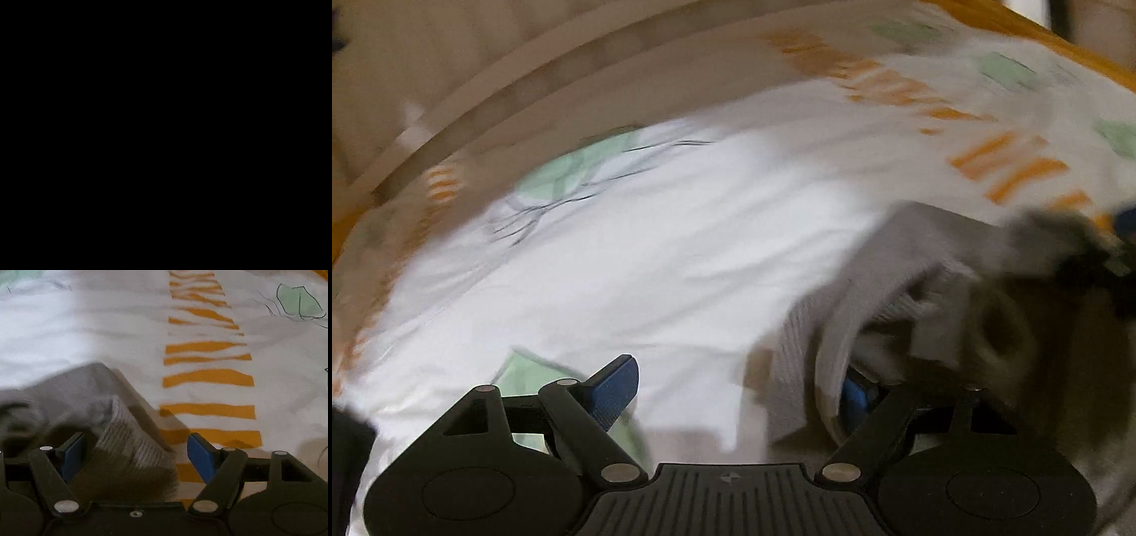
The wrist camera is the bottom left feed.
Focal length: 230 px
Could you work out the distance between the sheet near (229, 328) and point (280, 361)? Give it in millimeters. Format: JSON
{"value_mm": 81}
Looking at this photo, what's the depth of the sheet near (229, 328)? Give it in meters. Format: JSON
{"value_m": 0.291}
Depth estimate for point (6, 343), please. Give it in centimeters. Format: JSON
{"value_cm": 26.9}
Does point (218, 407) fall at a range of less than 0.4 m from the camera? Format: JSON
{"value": true}
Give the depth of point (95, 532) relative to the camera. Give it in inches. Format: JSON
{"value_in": 1.9}
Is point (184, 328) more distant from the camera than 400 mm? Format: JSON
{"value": false}
